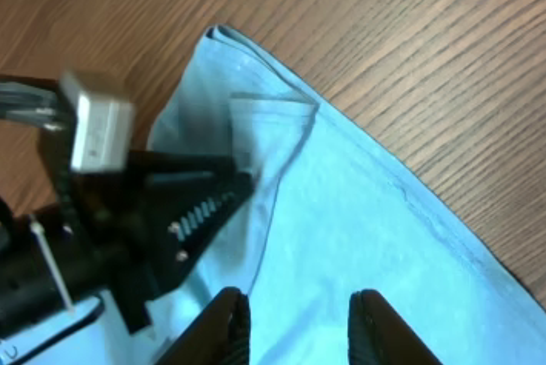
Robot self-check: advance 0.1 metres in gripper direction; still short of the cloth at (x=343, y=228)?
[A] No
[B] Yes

B

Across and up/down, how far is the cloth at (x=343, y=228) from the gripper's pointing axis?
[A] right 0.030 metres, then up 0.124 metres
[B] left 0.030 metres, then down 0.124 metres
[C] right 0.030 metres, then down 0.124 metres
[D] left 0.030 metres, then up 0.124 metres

C

